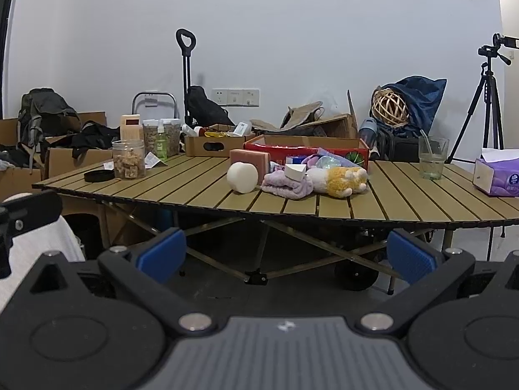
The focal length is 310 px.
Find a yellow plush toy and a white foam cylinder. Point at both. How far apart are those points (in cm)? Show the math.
Yellow plush toy: pixel (342, 181), depth ≈ 58.1 cm
White foam cylinder: pixel (242, 177), depth ≈ 60.8 cm
Gap in the image plane ≈ 19.5 cm
Depth gap = 60.8 − 58.1 = 2.7 cm
Straight-line distance = √(gap in the image plane² + depth gap²) = √(19.5² + 2.7²) = 19.7 cm
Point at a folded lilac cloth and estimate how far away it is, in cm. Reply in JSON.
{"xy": [288, 183], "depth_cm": 58.9}
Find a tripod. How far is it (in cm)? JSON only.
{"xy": [490, 103], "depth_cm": 117.5}
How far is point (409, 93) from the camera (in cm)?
132.2
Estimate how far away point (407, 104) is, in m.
1.32
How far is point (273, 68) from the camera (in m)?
1.55
